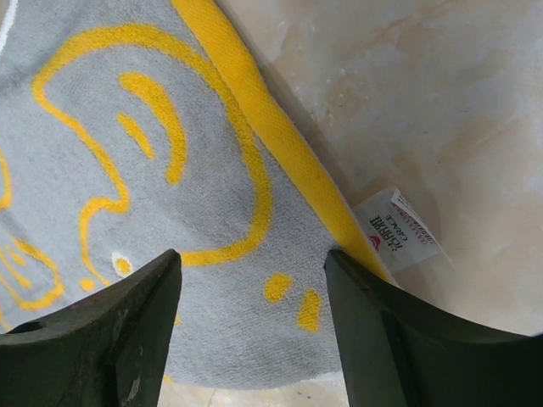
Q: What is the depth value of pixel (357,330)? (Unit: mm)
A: Roughly 104 millimeters.
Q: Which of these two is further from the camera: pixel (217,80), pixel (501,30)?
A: Pixel (217,80).
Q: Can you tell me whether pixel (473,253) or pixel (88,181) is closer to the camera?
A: Pixel (473,253).
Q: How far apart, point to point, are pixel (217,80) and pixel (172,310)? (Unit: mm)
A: Roughly 88 millimeters.
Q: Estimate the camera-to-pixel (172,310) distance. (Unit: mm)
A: Roughly 133 millimeters.
